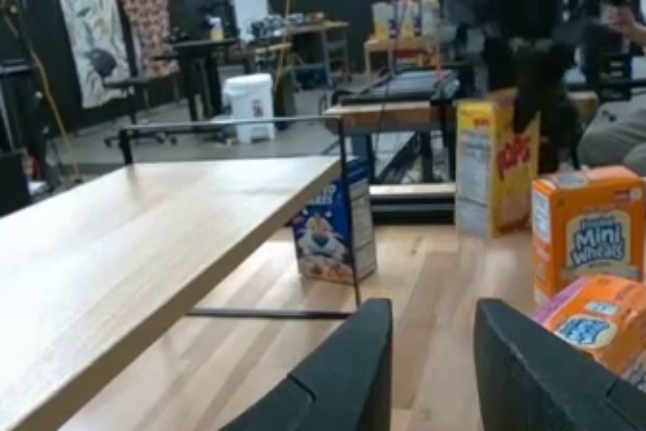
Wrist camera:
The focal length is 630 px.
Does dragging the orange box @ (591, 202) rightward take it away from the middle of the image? yes
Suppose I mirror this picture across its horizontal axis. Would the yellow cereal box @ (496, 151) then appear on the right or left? right
